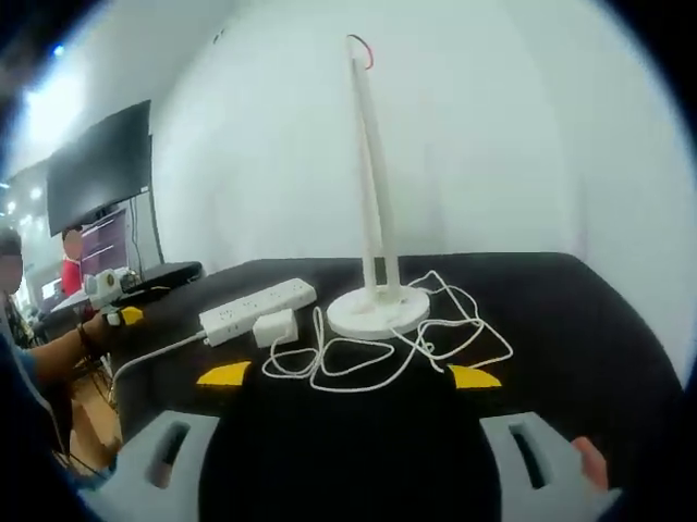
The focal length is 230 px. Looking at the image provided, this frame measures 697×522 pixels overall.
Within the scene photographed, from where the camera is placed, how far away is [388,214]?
0.970ft

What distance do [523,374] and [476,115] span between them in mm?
558

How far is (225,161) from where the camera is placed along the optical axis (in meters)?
0.93

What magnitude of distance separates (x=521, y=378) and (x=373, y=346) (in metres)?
0.16

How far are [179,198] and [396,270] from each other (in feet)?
5.90

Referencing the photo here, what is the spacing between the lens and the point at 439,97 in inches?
17.51

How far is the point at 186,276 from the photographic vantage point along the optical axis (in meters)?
1.25

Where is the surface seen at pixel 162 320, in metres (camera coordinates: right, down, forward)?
(-0.420, 0.129, 0.375)

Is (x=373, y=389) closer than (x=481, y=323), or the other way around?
(x=373, y=389)

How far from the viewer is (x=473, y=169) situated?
18.45 inches

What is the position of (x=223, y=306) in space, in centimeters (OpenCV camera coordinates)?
(-20.9, 7.2, 33.3)

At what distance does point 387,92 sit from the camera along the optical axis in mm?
506

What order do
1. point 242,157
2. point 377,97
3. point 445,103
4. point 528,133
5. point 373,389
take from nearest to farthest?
point 373,389 → point 528,133 → point 445,103 → point 377,97 → point 242,157

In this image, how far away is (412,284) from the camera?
40.1cm

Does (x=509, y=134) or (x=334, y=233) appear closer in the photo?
(x=509, y=134)

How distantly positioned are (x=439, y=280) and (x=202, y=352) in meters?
0.40

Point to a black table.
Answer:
(566, 326)

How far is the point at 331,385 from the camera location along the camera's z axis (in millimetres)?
186
